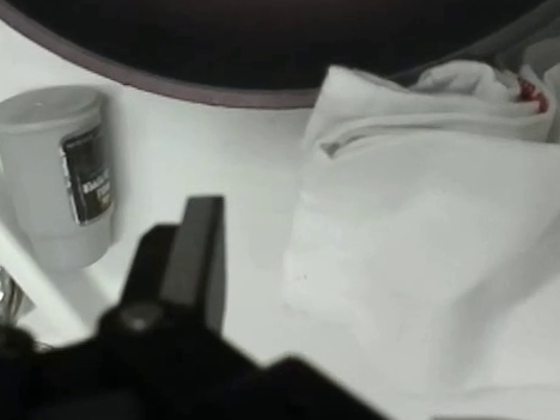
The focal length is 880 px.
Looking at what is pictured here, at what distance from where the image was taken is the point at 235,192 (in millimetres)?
378

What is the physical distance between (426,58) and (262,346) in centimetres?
16.7

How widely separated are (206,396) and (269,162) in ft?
0.90

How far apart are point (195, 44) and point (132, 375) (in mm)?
232

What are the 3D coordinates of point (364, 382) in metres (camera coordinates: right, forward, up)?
(0.037, 0.396, -0.075)

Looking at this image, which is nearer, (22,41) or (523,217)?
(523,217)

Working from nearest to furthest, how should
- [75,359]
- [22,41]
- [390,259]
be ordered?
1. [75,359]
2. [390,259]
3. [22,41]

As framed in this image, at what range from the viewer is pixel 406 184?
279mm

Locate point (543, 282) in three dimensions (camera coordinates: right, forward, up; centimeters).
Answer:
(9.6, 32.3, -2.6)

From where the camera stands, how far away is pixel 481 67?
268 mm

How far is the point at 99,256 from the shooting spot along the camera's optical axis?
38.2cm

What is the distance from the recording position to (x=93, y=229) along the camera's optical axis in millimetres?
369

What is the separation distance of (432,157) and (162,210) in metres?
0.15

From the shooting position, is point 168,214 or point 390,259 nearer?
point 390,259

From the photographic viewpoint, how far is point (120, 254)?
39.9cm

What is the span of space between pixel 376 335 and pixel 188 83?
116 mm

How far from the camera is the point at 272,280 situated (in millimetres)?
388

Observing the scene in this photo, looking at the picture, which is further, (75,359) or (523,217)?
(523,217)

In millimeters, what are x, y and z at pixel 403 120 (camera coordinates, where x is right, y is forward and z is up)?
(38, 265, 27)

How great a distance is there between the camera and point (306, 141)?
285 mm

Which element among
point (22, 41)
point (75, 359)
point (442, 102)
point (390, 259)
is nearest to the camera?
point (75, 359)

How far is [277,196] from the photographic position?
0.38 metres
